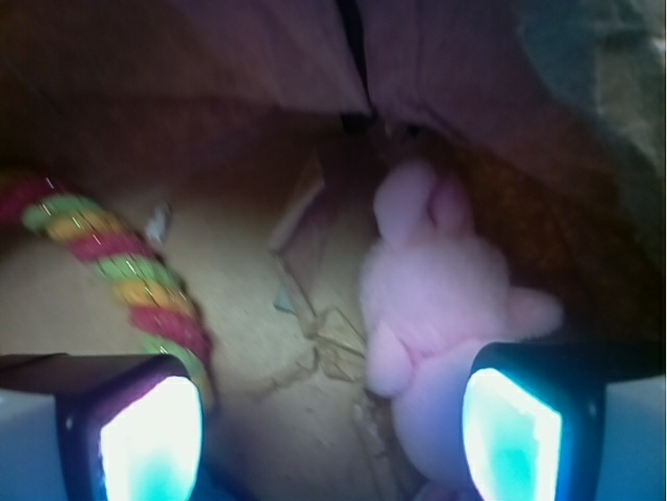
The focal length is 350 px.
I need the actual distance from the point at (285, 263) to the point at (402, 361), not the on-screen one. 5.1 centimeters.
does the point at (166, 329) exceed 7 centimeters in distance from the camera Yes.
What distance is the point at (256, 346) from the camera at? 10.8 centimeters.
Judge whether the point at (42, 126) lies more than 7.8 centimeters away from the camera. Yes.
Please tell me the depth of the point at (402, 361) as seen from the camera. 8.3 centimeters.
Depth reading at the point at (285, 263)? 11.5 centimeters.
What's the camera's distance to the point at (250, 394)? 10.3 centimeters.
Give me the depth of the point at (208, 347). 10.6 centimeters.
